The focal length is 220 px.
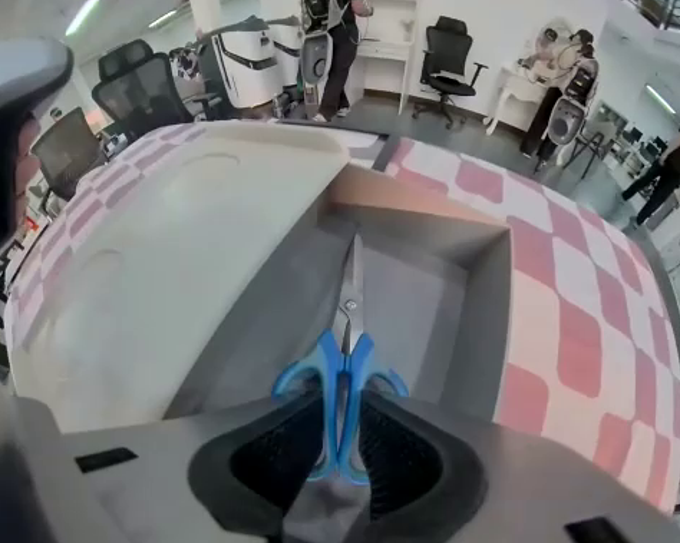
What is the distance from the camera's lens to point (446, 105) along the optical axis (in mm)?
2181

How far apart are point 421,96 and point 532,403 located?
10.511ft

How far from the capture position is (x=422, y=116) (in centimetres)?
208.6

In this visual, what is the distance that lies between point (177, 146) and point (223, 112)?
218.0 cm

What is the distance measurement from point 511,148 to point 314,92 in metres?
2.32

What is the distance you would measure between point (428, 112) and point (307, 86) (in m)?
1.45

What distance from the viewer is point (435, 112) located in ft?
7.04

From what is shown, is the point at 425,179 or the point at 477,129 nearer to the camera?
the point at 425,179

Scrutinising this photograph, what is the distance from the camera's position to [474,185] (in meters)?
0.24

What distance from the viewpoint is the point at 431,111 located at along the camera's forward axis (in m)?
2.15

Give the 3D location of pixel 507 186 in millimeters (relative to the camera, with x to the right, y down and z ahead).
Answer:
(227, -119, 245)

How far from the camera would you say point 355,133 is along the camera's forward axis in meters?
0.30

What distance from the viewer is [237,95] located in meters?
1.71

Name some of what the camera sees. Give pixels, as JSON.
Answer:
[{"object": "open box", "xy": [446, 305]}]

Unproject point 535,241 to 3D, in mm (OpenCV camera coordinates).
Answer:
(219, -37, 194)

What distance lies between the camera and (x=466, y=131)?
193.7 cm

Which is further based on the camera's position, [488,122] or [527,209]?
[488,122]

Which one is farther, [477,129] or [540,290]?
[477,129]
